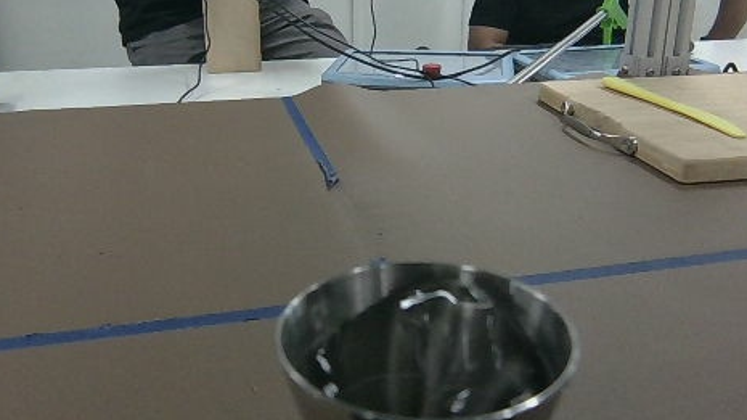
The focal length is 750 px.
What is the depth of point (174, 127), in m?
0.633
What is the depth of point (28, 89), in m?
1.186
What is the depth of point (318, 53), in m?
1.565
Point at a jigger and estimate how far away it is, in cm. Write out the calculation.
Pixel: (428, 370)
Edges: (296, 400), (555, 400)
Span in pixels = 555 − 296 = 259 px
Physical span ≈ 4.0 cm
Distance from the camera = focal length × physical span / span in pixels = 750 × 4.0 / 259 = 11.6 cm
